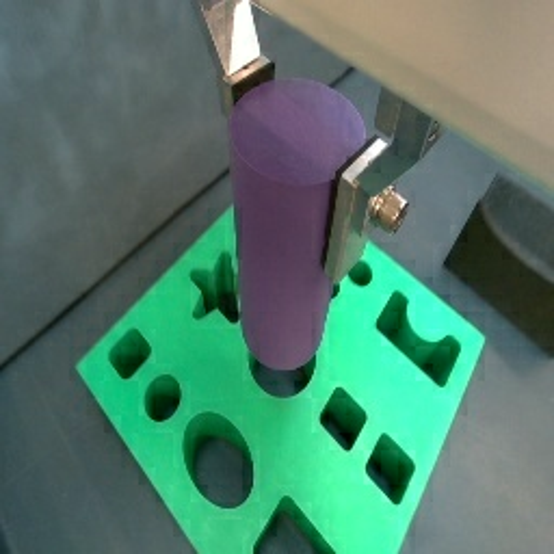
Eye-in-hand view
> Where along the depth axis is the upright peg @ (288,217), counting from the camera? No need to be exact. Answer in a sentence.
I'd say 12 centimetres.
> Compute the depth of the point at (379,202) in camera coordinates. No need to be exact. Answer in a sentence.
The point at (379,202) sits about 11 centimetres away.
> Is the point at (133,210) in front of the point at (31,182), as seen from the camera? Yes or no?
no
> Can you tell me which is farther away, the point at (89,373) or the point at (141,288)? Answer in a sentence.
The point at (141,288), it's more distant.
> The point at (163,61) — depth? No need to be exact. Tell me briefly.
Roughly 36 centimetres from the viewpoint.
> The point at (479,278) — depth? No need to be exact. Tell me briefly.
Roughly 34 centimetres.
